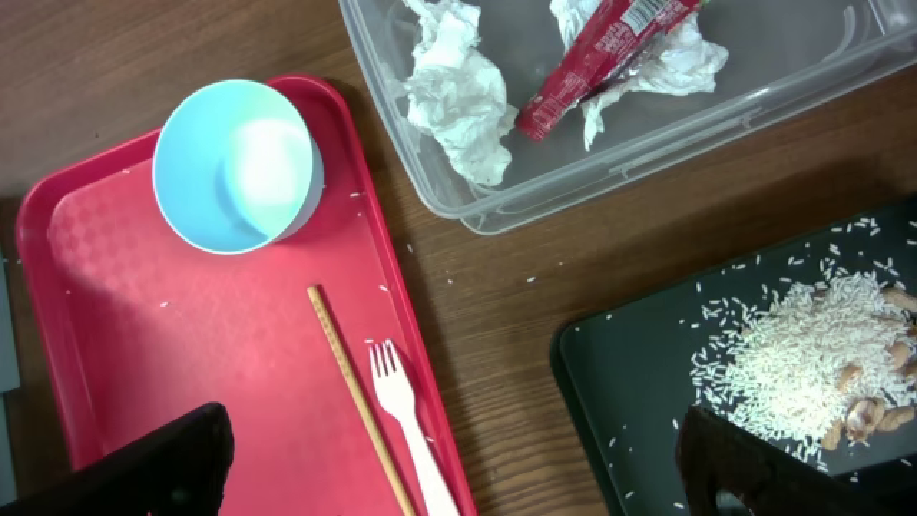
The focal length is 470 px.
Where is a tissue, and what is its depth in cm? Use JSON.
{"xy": [460, 112], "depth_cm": 29.4}
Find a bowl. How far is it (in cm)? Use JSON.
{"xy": [237, 158], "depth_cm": 35.9}
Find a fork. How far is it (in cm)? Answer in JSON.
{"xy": [390, 379], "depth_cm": 33.1}
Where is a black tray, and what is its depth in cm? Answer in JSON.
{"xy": [622, 366], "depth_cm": 31.4}
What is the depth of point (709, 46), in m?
0.290
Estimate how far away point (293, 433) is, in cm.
34.7
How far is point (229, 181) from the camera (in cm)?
35.9
